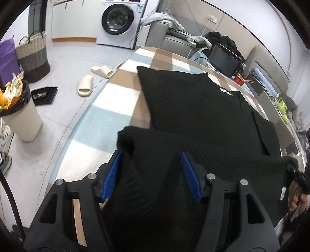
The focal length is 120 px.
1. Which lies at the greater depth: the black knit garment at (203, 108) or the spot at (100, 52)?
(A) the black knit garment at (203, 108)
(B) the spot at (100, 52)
B
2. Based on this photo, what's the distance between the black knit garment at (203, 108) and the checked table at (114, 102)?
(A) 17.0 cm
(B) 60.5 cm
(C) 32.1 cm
A
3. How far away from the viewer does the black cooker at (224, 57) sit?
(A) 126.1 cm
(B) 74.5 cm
B
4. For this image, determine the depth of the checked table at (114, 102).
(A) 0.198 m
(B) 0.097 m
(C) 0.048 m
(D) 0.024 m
A
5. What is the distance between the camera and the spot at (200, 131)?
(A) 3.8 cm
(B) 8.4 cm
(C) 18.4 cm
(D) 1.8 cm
C
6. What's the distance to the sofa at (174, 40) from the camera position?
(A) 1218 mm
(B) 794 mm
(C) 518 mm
A
